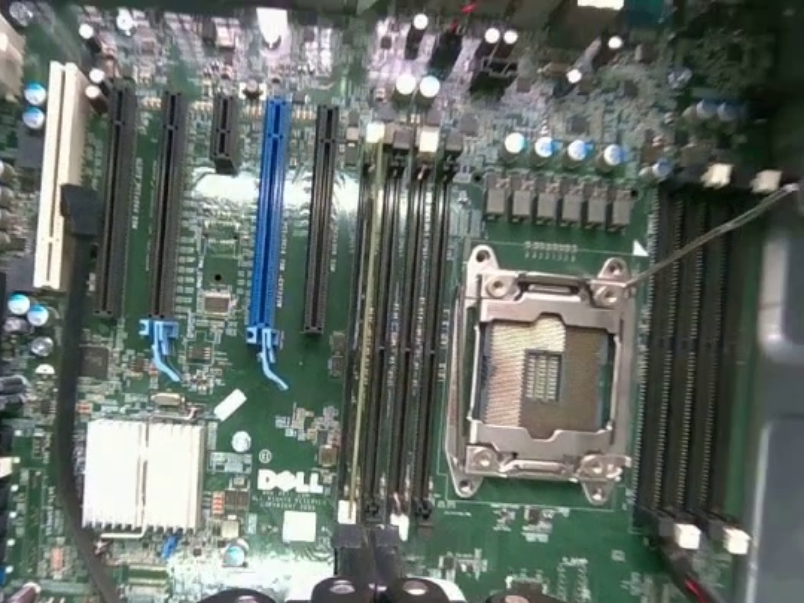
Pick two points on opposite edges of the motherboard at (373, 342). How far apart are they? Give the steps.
Physical size ≈ 30.9 cm
Edge pixels: (5, 343), (751, 341)
Apparent size = √((751 - 5)² + (343 - 341)²) = 746 px
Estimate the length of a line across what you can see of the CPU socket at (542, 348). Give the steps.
Physical size ≈ 8.3 cm
Edge pixels: (536, 478), (547, 274)
Apparent size = √((547 - 536)² + (478 - 274)²) = 204 px
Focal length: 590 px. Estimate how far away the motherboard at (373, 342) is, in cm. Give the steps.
Distance = focal length × physical size / apparent size = 590 × 30.9 / 746 = 24.4 cm
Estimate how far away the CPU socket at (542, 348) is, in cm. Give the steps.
Distance = focal length × physical size / apparent size = 590 × 8.3 / 204 = 24.0 cm
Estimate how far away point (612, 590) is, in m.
0.246
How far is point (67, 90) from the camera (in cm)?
22.1
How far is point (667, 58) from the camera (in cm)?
24.4
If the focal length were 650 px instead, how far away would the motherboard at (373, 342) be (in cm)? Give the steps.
Distance = focal length × physical size / apparent size = 650 × 30.9 / 746 = 26.9 cm
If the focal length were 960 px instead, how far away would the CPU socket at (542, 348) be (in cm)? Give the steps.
Distance = focal length × physical size / apparent size = 960 × 8.3 / 204 = 39.1 cm
